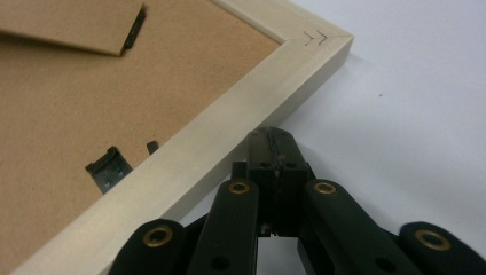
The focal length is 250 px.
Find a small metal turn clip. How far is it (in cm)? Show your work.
Position in the image: (108, 169)
Edges: (94, 181), (123, 158)
Span in the image = sqrt((123 - 94)**2 + (181 - 158)**2) = 37 px
Physical span ~ 1.6 cm
Depth = focal length * physical span / span in the image = 250 * 1.6 / 37 = 10.8 cm
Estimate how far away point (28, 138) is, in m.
0.139
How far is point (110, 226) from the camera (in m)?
0.087
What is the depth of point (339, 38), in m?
0.120
